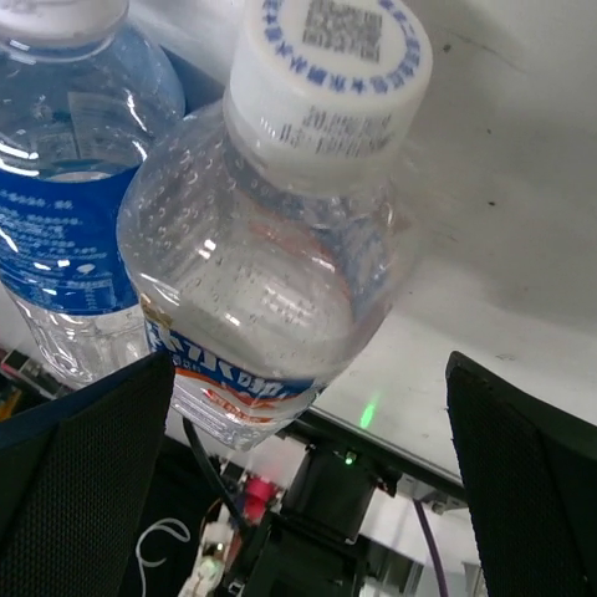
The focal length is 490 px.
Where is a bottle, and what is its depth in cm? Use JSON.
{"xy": [54, 98], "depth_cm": 10.3}
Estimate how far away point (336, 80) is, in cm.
7.3
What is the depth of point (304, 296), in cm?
10.5
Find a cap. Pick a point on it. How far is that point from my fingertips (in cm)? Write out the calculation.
Where the fingertips would meet: pixel (309, 360), depth ≈ 14.9 cm
Cap: pixel (331, 75), depth ≈ 7.3 cm
Ahead = object depth − fingertip depth = 7.3 − 14.9 = -7.6 cm
Right of the fingertips ≈ 0.7 cm
Down from the fingertips ≈ -5.1 cm
Distance = √(ahead² + right² + down²) = √((-7.6)² + 0.7² + (-5.1)²) = 9.2 cm
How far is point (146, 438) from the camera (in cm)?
12.5
